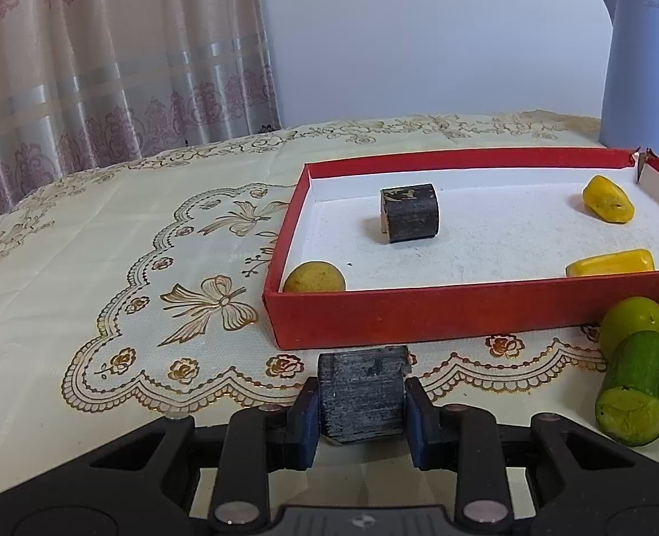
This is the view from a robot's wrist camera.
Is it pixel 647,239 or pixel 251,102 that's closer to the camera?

pixel 647,239

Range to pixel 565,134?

49.4 cm

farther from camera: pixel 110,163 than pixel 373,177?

yes

